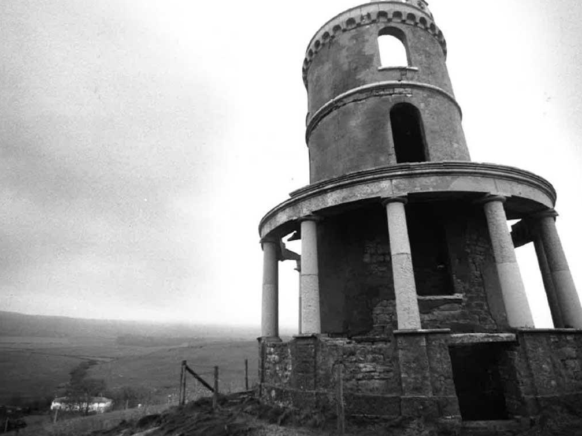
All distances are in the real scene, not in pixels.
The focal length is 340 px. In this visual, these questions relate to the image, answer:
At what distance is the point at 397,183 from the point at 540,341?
4.56 m

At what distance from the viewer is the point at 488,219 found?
8.97 meters

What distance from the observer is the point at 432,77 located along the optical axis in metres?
12.5

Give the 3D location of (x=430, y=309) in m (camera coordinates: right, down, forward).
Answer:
(3.61, 2.39, 9.13)

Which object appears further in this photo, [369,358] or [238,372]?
[238,372]

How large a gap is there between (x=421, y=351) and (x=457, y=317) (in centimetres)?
235

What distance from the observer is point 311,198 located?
9.81 metres

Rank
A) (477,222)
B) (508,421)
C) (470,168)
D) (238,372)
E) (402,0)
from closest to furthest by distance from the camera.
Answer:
(508,421) < (470,168) < (477,222) < (402,0) < (238,372)

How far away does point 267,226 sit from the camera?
11.5 m

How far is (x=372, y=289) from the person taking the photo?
975 centimetres

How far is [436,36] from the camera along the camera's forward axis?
13701 millimetres

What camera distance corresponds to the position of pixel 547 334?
790 centimetres

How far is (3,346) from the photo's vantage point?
7456cm

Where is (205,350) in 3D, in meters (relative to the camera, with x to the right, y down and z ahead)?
(-17.57, 27.01, 69.08)

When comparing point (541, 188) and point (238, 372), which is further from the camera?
point (238, 372)

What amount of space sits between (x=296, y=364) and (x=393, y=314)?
2933 mm

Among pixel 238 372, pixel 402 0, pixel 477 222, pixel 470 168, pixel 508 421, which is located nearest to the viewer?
pixel 508 421

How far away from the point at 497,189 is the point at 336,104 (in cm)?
600

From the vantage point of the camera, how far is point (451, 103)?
500 inches

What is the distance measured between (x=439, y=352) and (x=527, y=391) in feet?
6.23

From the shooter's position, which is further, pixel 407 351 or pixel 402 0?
pixel 402 0

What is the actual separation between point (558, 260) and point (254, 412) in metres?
9.45

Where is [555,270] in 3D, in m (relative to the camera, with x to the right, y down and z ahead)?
(7.42, 1.48, 10.08)
